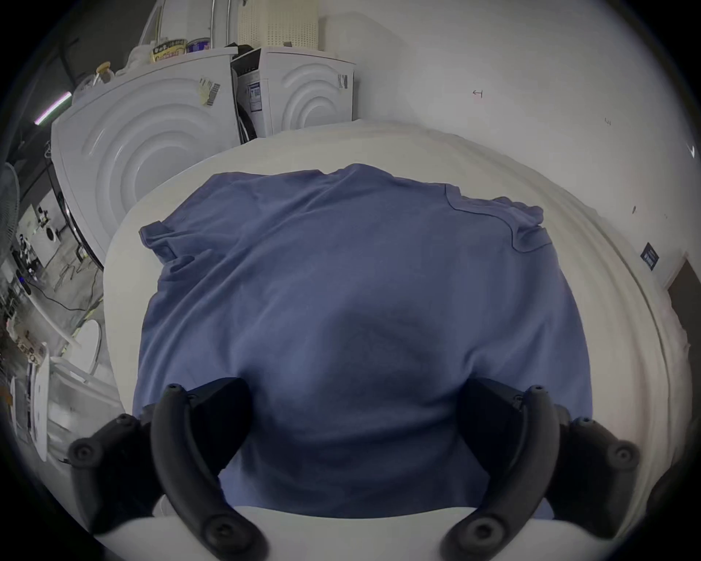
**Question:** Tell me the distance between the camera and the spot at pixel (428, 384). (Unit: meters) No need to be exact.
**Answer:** 0.11

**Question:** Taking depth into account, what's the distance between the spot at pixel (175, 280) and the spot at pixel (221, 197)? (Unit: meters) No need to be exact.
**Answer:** 0.11

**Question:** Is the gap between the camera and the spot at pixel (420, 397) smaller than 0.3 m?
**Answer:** yes

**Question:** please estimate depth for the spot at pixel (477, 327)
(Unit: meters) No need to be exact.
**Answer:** 0.14

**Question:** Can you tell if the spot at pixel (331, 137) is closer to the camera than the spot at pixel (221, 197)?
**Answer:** no

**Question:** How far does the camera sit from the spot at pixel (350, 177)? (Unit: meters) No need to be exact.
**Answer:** 0.23

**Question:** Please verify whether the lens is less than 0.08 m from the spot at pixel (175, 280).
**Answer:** no

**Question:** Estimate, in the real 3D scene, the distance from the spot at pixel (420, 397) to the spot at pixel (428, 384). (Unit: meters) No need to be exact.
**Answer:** 0.01

